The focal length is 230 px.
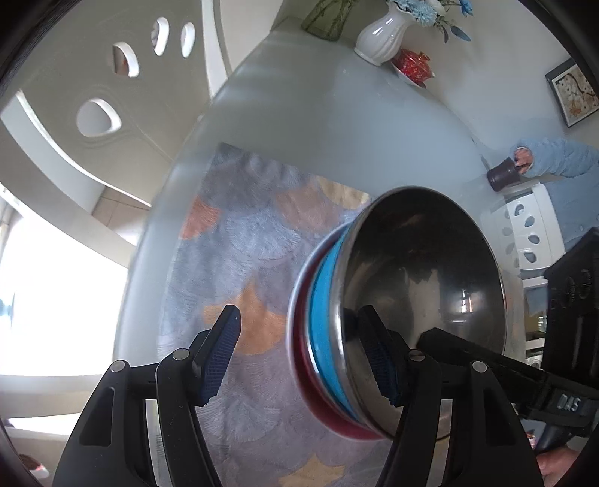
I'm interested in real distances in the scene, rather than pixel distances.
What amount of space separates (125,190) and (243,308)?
6.71 inches

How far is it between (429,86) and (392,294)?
0.691m

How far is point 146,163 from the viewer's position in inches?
7.80

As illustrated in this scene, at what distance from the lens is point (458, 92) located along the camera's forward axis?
43.9 centimetres

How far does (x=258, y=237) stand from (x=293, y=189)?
5.3cm

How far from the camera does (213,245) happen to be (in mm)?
148

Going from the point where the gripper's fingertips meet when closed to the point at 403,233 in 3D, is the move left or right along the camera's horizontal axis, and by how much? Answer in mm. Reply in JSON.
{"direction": "right", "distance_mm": 67}

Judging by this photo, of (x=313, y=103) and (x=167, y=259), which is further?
(x=313, y=103)

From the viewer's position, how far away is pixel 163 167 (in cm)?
22.9

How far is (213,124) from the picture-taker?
0.177 metres

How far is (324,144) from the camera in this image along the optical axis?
21.8 centimetres

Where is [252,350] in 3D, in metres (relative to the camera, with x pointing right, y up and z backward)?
(-0.028, -0.063, -0.136)

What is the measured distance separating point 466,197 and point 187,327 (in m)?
0.459

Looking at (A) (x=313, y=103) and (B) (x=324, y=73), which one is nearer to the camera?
(A) (x=313, y=103)

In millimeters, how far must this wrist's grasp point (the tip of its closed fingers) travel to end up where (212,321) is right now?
54

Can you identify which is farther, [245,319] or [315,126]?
[315,126]

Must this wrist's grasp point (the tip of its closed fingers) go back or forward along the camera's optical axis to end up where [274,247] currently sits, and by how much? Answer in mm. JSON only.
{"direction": "forward", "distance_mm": 34}

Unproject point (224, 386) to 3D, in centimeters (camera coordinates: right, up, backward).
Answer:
(-4.5, -8.5, -12.1)

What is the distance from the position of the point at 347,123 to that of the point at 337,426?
293 millimetres

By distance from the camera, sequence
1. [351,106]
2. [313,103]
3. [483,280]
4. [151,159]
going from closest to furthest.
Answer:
[483,280]
[151,159]
[313,103]
[351,106]

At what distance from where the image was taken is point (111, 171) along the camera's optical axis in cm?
15.0

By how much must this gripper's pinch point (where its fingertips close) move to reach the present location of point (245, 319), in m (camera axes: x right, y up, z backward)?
(-0.033, -0.009, -0.010)

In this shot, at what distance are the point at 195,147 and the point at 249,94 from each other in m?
0.099

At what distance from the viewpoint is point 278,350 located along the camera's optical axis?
0.142 meters

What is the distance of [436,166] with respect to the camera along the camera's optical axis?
31.1 cm

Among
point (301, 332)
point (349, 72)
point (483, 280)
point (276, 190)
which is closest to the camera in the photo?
point (301, 332)

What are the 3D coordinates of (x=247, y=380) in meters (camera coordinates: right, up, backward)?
(-0.031, -0.082, -0.127)
